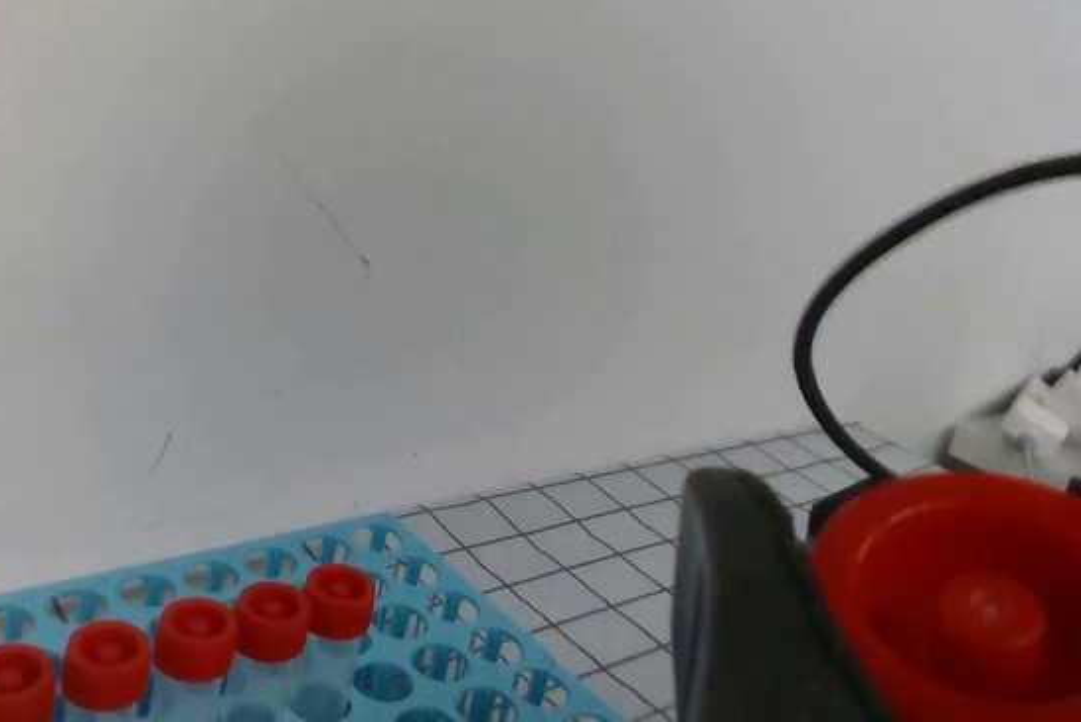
Does the cap at 196,637 measure wider than 4 cm across? Return a boolean.

False

Along the viewing direction, how far away is the red-capped test tube at 107,651, in centimetres?

42.8 cm.

How far is the thin diagonal scratch at 287,167 away from the red-capped test tube at 107,651, in centimetres?

26.4 cm.

Depth-wise, the cap at 196,637 or the thin diagonal scratch at 287,167: which comes first?

The cap.

